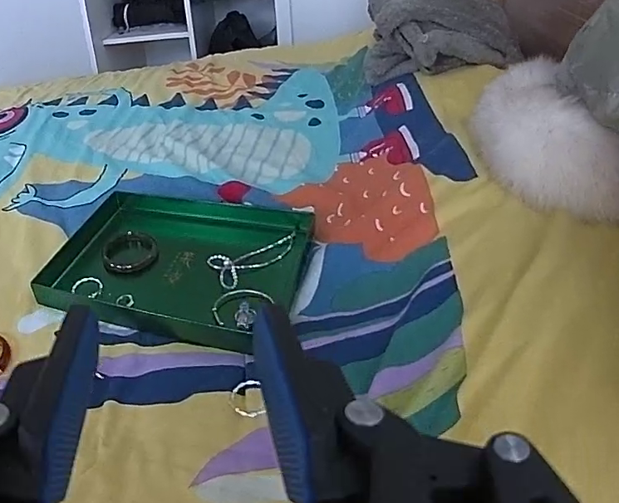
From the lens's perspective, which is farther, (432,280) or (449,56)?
(449,56)

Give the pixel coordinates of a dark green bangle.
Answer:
[132,253]

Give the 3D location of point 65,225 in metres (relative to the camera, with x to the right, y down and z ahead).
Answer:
(-0.355, -0.033, 0.684)

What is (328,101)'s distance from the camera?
3.388 feet

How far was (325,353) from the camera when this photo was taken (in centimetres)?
50.9

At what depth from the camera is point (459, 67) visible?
90.4 cm

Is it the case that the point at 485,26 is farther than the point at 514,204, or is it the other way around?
the point at 485,26

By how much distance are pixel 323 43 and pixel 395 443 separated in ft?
4.706

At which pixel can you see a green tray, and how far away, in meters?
(176,292), 0.591 meters

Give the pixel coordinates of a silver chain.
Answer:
(259,259)

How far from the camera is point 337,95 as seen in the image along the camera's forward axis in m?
1.048

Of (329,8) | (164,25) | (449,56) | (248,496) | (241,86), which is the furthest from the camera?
(164,25)

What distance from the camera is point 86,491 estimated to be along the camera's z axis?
38.0 cm

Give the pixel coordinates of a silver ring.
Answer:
(247, 400)

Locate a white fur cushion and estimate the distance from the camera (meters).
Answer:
(554, 149), 0.497 meters

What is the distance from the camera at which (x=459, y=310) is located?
47.5cm

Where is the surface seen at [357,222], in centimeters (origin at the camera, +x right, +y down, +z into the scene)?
(6.1, -3.6, 64.6)

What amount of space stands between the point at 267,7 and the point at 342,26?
0.419 metres

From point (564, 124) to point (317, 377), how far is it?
503 millimetres

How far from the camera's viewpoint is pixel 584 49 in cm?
44.1

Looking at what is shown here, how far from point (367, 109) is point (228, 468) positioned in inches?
28.47

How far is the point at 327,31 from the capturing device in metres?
1.650
